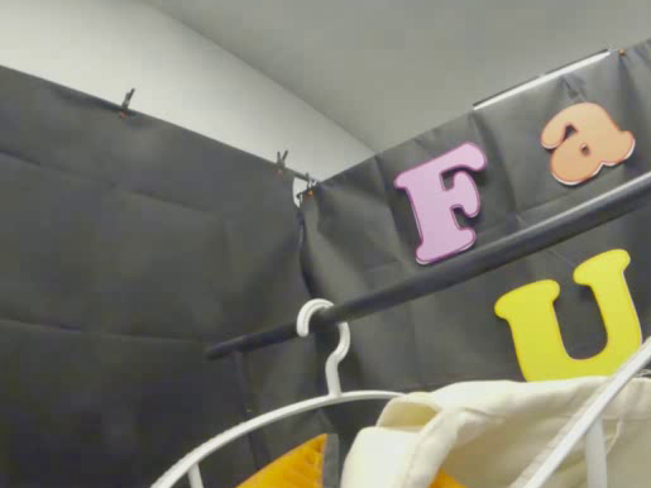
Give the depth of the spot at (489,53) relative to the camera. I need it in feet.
7.6 ft
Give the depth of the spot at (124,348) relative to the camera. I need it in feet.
2.5 ft
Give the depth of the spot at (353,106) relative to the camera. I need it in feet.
10.1 ft
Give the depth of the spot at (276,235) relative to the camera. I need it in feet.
4.5 ft
